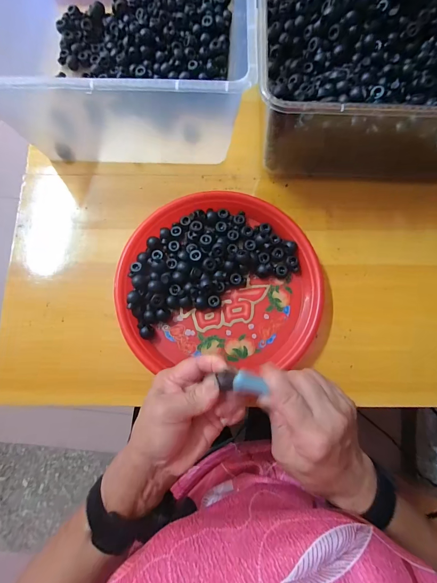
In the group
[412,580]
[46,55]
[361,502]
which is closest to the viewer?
[412,580]

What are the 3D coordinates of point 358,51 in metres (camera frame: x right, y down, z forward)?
(0.178, -0.304, 0.382)

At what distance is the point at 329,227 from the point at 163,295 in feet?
0.769

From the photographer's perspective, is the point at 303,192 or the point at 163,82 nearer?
the point at 163,82

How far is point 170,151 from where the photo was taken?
1.376 feet

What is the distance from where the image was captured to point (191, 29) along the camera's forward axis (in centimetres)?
42.6

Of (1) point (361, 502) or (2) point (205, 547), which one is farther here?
(1) point (361, 502)

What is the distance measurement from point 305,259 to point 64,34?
18.83 inches

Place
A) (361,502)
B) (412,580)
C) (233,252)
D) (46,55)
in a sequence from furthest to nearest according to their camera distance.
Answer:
(46,55) → (233,252) → (361,502) → (412,580)

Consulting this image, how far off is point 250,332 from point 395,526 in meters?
0.230

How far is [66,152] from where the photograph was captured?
1.361 feet

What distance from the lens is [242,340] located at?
36.5cm

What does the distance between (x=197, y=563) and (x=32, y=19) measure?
0.613 m

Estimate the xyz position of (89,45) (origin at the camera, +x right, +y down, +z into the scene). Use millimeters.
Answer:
(-191, -364, 447)

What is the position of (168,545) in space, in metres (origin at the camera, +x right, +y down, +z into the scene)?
(-0.035, 0.177, 0.210)

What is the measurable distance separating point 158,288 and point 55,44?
403 mm

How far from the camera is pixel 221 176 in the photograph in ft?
1.355

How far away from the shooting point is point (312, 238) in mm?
394

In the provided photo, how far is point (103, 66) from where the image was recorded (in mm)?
432

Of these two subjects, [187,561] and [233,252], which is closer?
[187,561]

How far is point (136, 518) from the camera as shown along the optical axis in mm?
265

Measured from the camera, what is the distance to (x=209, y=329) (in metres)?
0.368

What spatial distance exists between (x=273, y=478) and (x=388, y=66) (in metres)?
0.518
